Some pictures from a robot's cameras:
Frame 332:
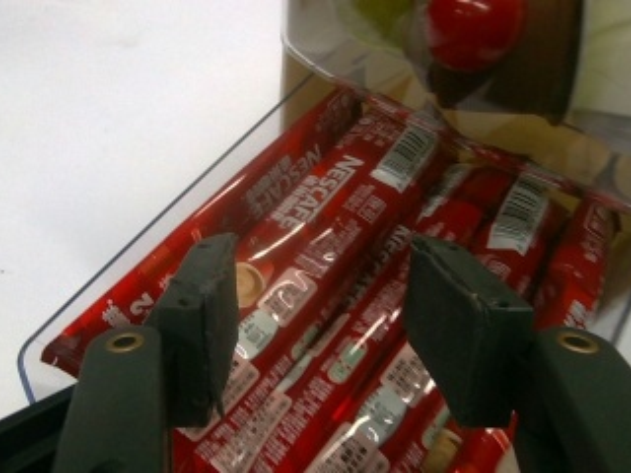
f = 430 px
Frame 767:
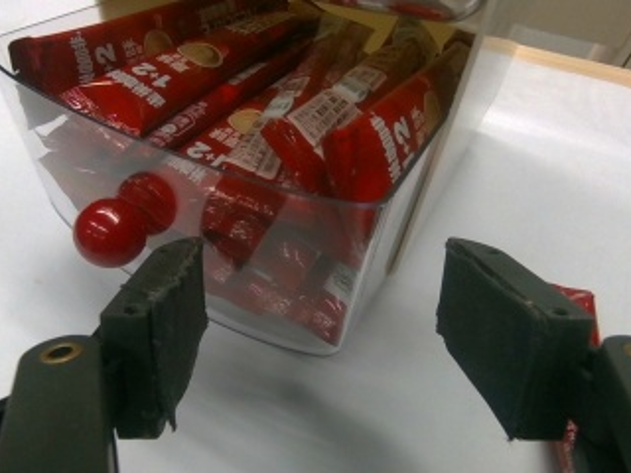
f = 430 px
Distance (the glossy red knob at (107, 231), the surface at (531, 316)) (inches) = 3.3
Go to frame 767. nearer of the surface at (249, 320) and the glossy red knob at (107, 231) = glossy red knob at (107, 231)
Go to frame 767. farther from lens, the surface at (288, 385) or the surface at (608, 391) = surface at (288, 385)
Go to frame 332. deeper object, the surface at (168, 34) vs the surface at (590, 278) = surface at (168, 34)
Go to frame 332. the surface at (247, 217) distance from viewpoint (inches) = 5.6
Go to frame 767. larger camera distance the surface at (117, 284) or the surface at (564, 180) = surface at (564, 180)
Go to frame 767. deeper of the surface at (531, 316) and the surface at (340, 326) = surface at (340, 326)
